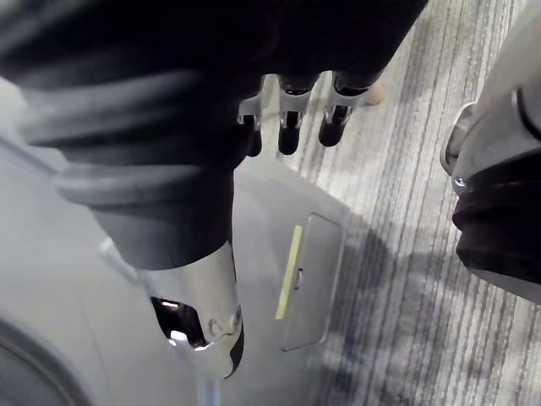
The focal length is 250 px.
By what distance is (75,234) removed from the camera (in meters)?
0.121

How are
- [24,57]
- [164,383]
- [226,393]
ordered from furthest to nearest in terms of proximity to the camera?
[226,393], [164,383], [24,57]

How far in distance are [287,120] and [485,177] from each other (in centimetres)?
9.7

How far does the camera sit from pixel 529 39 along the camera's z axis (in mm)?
60

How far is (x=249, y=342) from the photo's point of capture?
0.714 feet

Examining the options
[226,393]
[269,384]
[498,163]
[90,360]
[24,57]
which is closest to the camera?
[24,57]

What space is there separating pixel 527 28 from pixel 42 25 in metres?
0.103

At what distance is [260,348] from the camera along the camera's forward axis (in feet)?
0.752

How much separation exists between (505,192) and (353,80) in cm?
6.2

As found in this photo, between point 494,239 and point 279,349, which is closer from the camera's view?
point 494,239

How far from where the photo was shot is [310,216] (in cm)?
27.1

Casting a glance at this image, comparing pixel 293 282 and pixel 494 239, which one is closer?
pixel 494 239

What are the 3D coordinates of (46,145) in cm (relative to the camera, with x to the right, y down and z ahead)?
(-3.6, -1.1, 4.3)

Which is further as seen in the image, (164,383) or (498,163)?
(164,383)

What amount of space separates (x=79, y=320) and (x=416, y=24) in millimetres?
540

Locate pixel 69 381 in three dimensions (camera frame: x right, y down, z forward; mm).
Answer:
(-94, 83, 125)

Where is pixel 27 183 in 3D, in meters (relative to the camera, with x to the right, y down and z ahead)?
(-0.098, -0.012, 0.106)

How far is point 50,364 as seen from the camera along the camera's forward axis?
4.66 inches

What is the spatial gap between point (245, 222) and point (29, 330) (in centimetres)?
13.3

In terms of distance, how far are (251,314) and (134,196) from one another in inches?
7.67

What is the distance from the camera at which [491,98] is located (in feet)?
0.256

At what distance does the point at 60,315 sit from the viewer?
0.120 metres

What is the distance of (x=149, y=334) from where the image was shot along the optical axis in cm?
15.2
